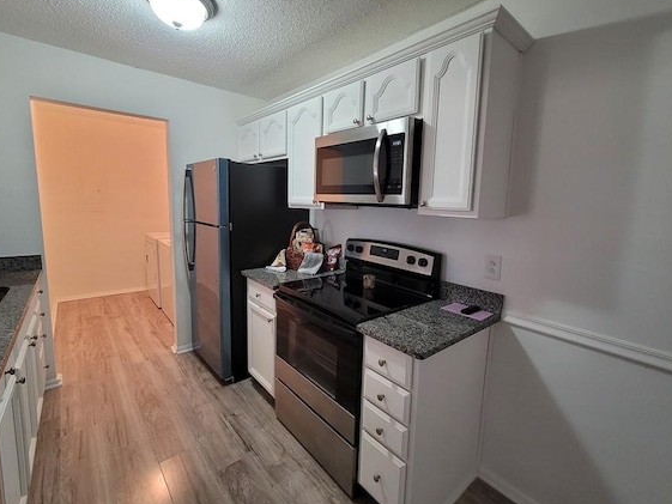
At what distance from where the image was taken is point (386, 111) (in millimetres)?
1582

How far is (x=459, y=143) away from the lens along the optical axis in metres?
1.30

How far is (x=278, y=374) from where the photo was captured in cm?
203

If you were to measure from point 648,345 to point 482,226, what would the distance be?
76 centimetres

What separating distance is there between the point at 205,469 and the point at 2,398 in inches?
38.7

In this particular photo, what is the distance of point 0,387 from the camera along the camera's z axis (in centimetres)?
115

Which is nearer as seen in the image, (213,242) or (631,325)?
(631,325)

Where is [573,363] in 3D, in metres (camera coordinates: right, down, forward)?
(1.01, 0.47, 1.35)

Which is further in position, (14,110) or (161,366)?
(161,366)

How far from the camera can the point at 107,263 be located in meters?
4.58

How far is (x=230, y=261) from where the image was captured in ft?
7.67

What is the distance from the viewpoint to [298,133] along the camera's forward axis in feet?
7.15

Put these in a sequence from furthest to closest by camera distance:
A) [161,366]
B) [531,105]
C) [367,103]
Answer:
[161,366], [367,103], [531,105]

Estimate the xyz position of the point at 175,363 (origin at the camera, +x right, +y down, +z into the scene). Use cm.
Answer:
(-133, 92, 281)

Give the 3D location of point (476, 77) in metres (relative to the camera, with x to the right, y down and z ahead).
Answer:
(0.55, -0.69, 1.23)

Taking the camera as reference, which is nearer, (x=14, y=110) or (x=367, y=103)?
(x=367, y=103)

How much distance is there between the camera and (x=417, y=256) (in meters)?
1.85

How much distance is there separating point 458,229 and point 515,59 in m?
0.80

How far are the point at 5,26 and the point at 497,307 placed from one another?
315cm

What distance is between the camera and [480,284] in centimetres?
162

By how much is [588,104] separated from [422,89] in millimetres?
662

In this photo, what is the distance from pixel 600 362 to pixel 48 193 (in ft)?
17.9

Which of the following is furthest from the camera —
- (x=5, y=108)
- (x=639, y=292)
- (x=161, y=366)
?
(x=161, y=366)
